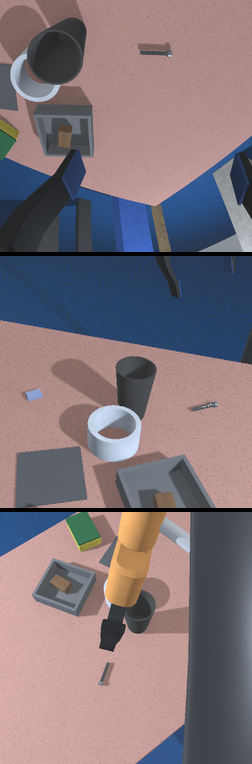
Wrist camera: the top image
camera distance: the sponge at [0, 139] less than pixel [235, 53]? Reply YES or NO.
NO

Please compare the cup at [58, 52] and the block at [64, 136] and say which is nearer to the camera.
It looks like the cup is nearer.

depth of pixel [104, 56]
It's about 35.7 cm away.

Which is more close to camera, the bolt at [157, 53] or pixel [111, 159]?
The bolt at [157, 53].

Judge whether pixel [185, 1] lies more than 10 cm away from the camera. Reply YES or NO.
YES

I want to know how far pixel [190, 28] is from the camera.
It's roughly 32.4 cm from the lens.

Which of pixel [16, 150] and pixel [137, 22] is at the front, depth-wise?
Pixel [137, 22] is closer.

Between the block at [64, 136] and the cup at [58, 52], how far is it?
About 19.7 cm apart.

